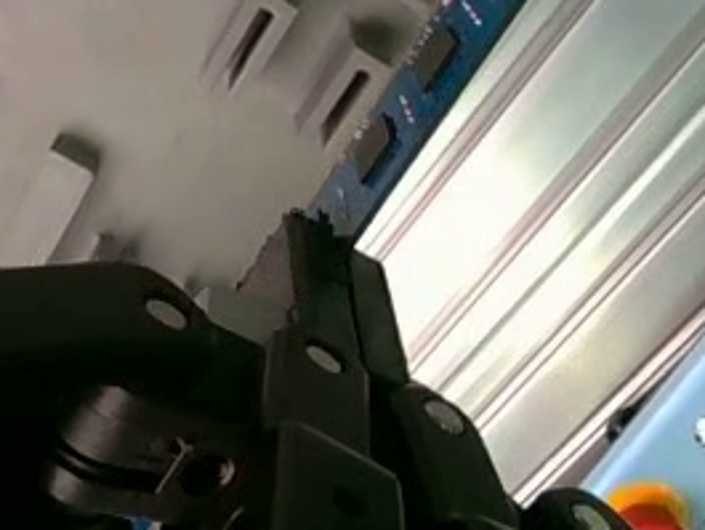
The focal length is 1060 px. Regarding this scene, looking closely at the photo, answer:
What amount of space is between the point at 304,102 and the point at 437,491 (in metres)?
0.265

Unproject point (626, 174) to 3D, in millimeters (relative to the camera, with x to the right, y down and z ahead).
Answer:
(96, -31, 390)

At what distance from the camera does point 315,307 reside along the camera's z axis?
0.450ft

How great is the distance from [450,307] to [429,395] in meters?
0.278

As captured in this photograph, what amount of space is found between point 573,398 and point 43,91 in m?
0.235

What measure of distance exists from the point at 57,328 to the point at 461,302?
0.318 meters

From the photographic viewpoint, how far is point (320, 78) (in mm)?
360

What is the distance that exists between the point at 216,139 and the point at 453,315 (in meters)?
0.115

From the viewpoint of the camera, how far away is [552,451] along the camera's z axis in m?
0.440

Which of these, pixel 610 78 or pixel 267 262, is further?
pixel 610 78

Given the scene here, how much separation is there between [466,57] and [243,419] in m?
0.078

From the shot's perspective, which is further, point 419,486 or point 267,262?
point 267,262

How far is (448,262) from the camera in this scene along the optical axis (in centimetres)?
40.1

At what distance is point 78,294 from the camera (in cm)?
10.5

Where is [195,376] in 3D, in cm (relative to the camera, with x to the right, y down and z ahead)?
(-1.7, 1.2, 10.9)

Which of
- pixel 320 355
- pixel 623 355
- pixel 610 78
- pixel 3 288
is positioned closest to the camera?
pixel 3 288

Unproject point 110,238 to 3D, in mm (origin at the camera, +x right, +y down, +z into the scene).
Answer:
(-88, -10, 379)

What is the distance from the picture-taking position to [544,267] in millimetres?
404

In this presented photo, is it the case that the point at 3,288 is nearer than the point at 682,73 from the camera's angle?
Yes

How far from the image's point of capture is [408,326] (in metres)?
0.411

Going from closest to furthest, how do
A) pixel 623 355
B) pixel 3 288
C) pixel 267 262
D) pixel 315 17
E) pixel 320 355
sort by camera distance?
pixel 3 288, pixel 320 355, pixel 267 262, pixel 315 17, pixel 623 355

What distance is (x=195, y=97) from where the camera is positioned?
14.17 inches

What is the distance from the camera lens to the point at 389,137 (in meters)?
0.167
